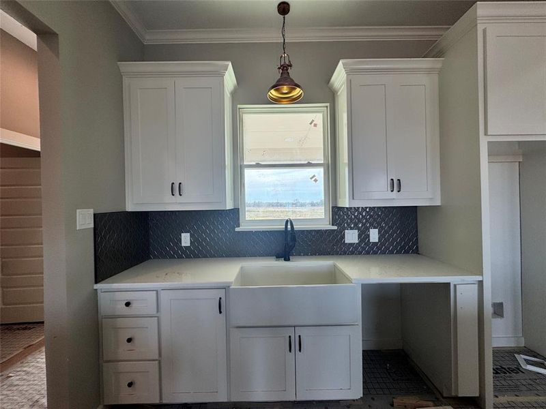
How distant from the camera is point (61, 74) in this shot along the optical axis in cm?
145

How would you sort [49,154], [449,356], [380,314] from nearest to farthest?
[49,154] < [449,356] < [380,314]

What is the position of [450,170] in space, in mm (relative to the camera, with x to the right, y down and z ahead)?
(1321, -251, 1990)

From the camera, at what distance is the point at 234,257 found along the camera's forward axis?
2.46 meters

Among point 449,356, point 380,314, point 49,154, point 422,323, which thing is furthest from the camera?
point 380,314

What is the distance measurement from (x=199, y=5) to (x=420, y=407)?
3.27 metres

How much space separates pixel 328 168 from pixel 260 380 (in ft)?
5.77

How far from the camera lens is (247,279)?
224 cm

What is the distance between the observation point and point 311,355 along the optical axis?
170 cm

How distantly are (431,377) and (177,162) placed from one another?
98.3 inches

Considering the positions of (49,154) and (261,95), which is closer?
(49,154)

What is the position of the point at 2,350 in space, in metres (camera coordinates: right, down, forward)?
(-2.50, 1.35, 2.47)

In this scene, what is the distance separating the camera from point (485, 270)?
1.70 meters

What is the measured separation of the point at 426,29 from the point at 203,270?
286 centimetres

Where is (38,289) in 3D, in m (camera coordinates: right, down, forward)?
(-2.68, 0.97, 3.06)

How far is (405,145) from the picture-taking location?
6.86 ft

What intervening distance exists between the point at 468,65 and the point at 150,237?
280 cm

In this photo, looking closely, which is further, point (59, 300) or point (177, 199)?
point (177, 199)

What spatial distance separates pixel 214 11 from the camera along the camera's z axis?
2.14 meters

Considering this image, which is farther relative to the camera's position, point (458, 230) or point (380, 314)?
point (380, 314)

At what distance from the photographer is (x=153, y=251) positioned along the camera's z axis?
2.45 meters

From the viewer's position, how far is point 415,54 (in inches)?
97.5

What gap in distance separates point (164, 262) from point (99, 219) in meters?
0.73
